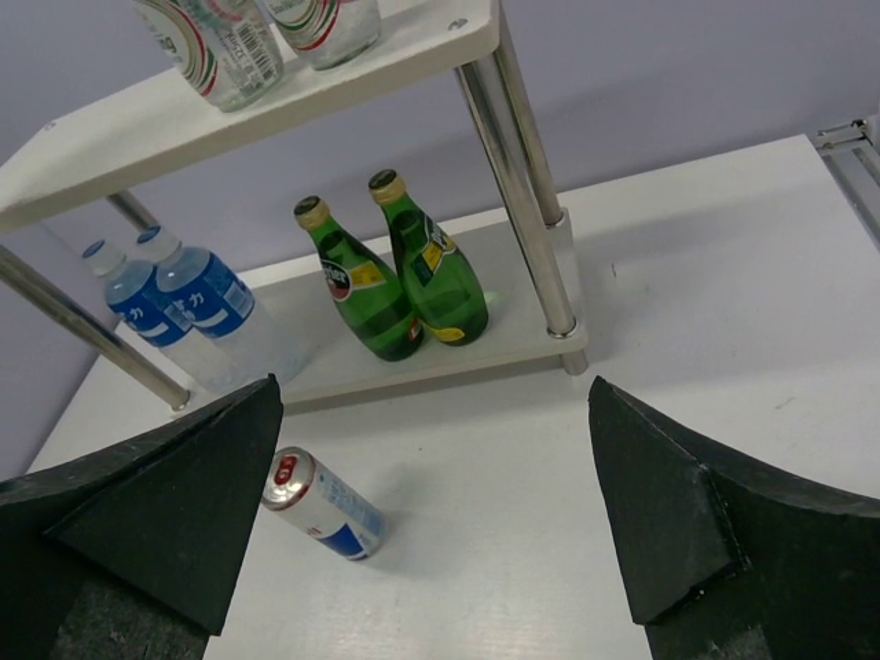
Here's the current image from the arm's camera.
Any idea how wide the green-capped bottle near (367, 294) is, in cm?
The width across the green-capped bottle near (367, 294) works out to 5.6 cm.
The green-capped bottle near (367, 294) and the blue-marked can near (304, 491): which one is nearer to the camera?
In the depth comparison of the green-capped bottle near (367, 294) and the blue-marked can near (304, 491), the closer one is the blue-marked can.
